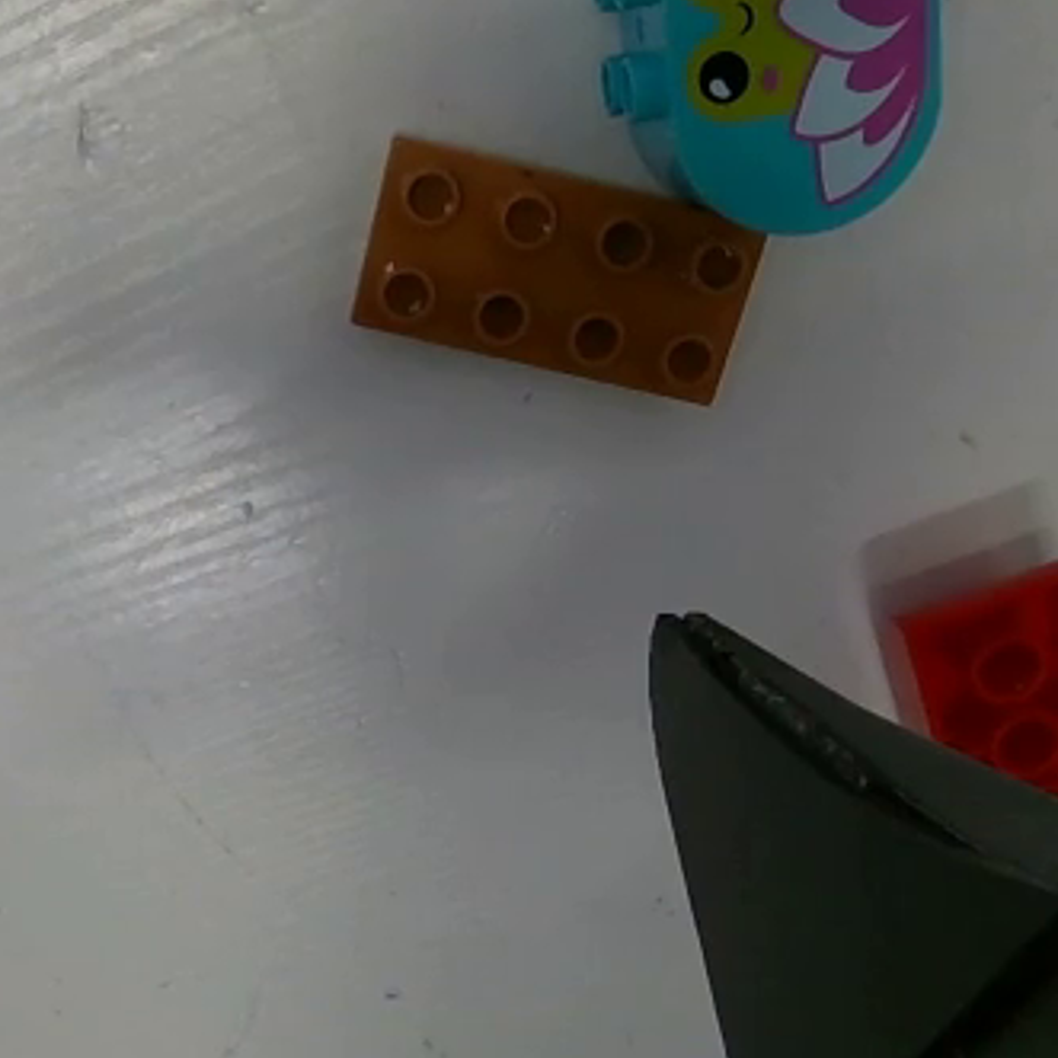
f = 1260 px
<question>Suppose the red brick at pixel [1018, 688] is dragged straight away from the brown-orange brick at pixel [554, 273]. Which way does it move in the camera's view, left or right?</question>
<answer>right</answer>
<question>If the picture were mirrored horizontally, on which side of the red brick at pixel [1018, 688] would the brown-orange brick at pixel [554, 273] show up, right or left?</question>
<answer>right</answer>
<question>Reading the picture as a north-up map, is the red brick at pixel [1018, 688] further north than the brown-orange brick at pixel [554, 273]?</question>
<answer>no</answer>
